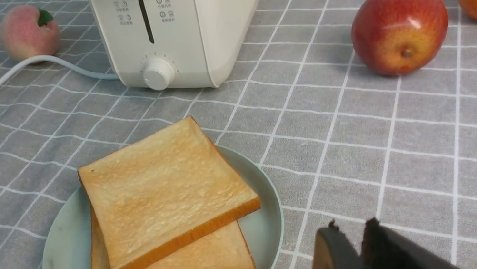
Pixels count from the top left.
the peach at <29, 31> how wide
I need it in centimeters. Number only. 8
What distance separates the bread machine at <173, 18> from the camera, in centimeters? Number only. 40
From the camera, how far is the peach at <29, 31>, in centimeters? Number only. 58
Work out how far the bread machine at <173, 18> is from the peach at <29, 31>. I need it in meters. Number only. 0.26
